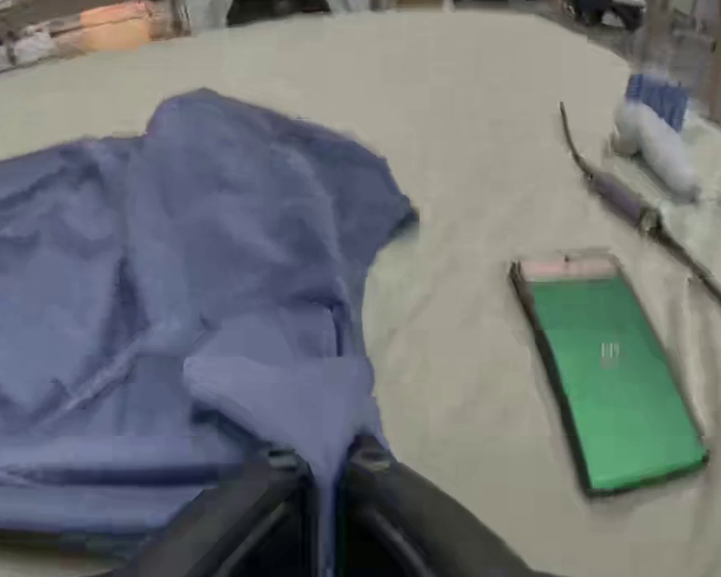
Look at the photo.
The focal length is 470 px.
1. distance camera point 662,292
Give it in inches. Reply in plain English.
Point 662,292 appears at a camera distance of 12 inches.
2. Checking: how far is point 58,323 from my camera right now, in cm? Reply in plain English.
The depth of point 58,323 is 28 centimetres.
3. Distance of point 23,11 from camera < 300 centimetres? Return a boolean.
True
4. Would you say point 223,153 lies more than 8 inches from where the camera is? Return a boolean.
True
